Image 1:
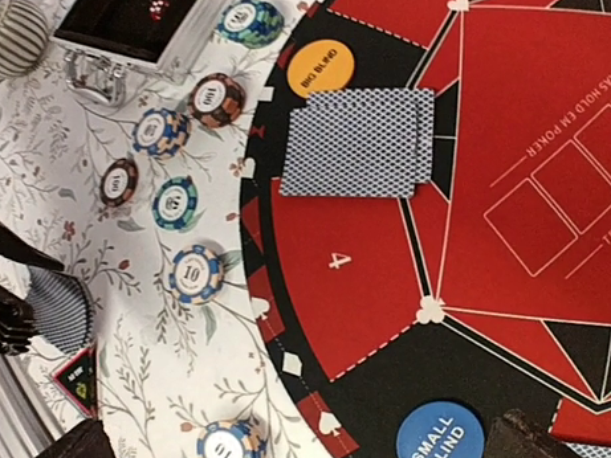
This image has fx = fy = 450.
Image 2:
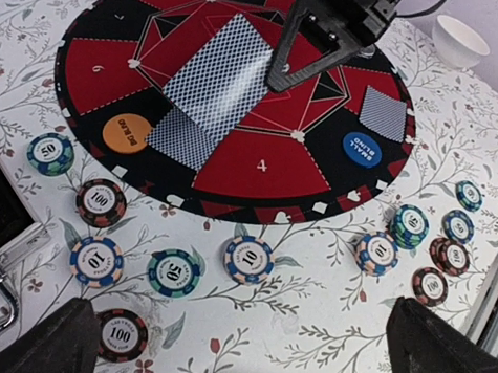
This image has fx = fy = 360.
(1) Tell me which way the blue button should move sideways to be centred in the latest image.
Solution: left
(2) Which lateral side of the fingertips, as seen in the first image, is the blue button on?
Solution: right
